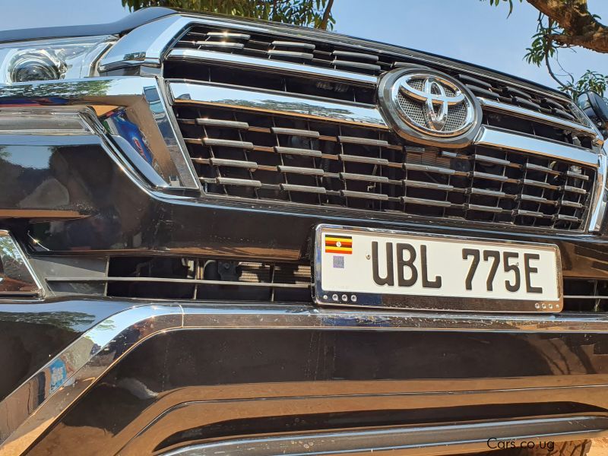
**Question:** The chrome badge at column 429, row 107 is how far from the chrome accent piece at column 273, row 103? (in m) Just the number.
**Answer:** 0.333

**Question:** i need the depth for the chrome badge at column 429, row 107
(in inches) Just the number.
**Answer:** 71.2

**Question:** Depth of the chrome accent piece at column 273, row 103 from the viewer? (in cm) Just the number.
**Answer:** 168.0

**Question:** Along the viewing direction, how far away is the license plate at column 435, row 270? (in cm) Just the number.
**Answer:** 172.0

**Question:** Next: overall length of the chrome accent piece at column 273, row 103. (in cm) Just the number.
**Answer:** 39.8

